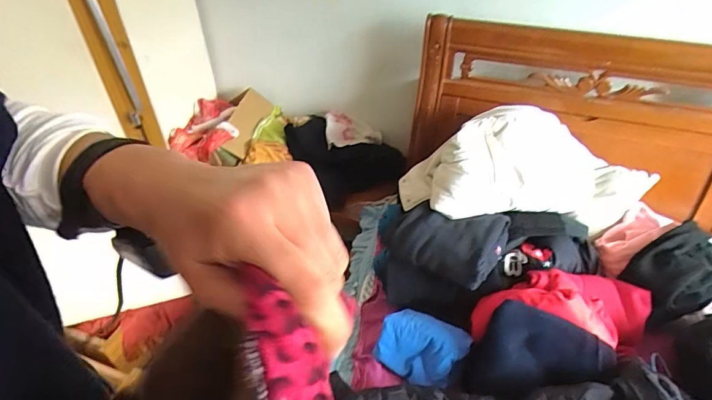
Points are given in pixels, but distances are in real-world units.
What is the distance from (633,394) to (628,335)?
0.227 metres

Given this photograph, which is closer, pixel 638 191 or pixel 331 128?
pixel 638 191

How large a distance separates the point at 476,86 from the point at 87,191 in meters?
1.198

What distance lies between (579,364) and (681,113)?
2.524 feet

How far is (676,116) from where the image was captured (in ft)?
3.811

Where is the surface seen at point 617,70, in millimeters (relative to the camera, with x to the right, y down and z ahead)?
(695, -346, 1167)

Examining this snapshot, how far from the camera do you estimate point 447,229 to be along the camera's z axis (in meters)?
1.042

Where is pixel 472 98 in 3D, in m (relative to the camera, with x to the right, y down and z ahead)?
(0.348, -0.304, 1.310)

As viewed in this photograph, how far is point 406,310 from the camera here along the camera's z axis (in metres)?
1.014

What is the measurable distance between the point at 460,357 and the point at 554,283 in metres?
0.269

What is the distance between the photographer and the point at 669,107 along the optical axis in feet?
3.810

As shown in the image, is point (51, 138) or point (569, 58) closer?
point (51, 138)

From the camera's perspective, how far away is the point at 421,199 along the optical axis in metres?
1.146

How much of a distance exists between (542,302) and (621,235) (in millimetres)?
354

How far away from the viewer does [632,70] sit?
1.162 metres

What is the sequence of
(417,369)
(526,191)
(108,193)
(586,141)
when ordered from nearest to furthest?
(108,193)
(417,369)
(526,191)
(586,141)

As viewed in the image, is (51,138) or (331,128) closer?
(51,138)

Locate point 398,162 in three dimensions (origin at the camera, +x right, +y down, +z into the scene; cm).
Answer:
(15.4, -13.4, 157.9)

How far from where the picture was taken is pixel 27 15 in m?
0.806

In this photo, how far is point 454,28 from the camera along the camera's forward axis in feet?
3.990

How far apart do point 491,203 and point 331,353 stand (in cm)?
94.4

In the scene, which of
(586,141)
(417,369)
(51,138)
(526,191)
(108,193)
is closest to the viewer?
(108,193)

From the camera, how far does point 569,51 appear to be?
117.7 cm
